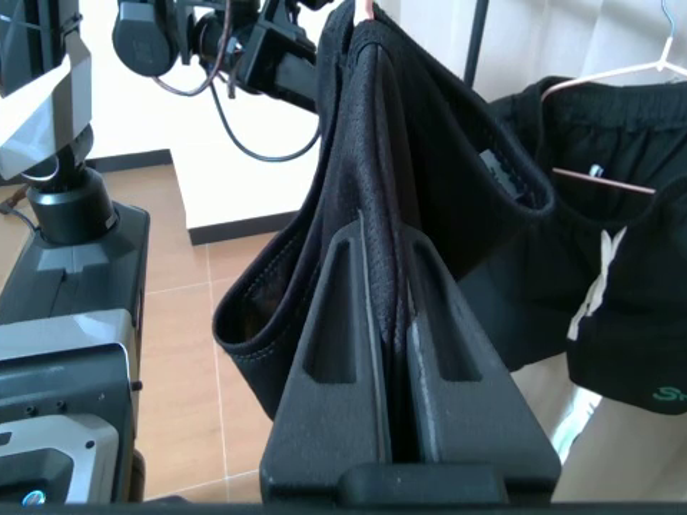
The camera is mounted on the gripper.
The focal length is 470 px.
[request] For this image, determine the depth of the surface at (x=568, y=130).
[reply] Seen from the camera, the surface at (x=568, y=130) lies at a depth of 0.541 m.
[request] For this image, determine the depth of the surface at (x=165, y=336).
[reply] Seen from the camera, the surface at (x=165, y=336) lies at a depth of 1.554 m.
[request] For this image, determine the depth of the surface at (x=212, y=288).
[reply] Seen from the camera, the surface at (x=212, y=288) lies at a depth of 1.741 m.
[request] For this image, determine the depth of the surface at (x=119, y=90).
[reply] Seen from the camera, the surface at (x=119, y=90) lies at a depth of 2.202 m.
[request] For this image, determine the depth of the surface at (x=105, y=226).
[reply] Seen from the camera, the surface at (x=105, y=226) lies at a depth of 0.577 m.
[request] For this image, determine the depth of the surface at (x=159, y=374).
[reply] Seen from the camera, the surface at (x=159, y=374) lies at a depth of 1.440 m.
